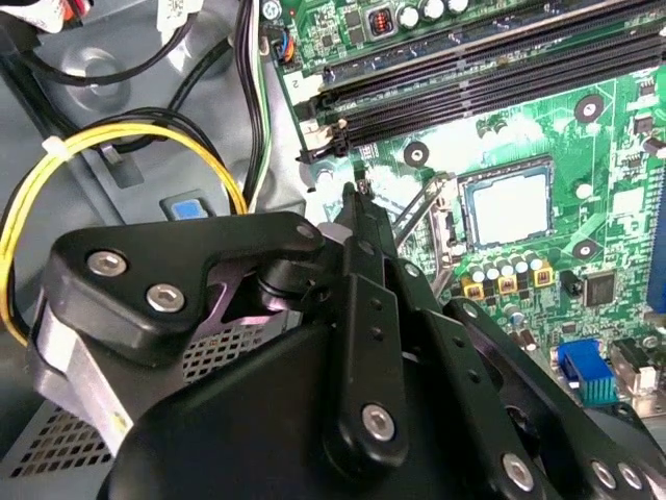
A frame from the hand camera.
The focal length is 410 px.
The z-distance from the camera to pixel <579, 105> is 17.4 cm.
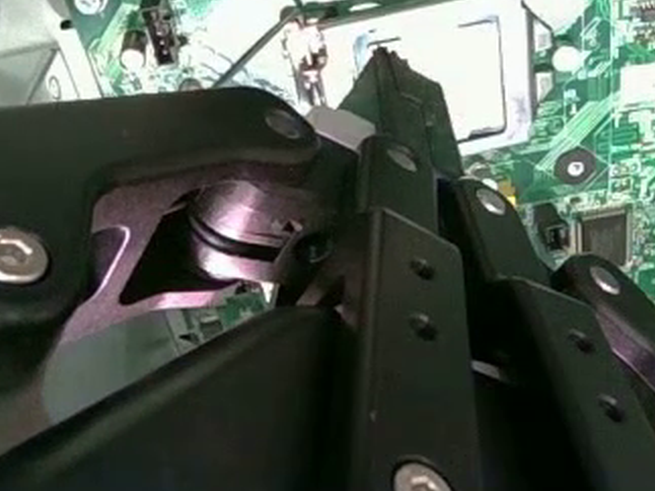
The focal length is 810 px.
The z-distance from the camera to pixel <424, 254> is 9.9 cm.
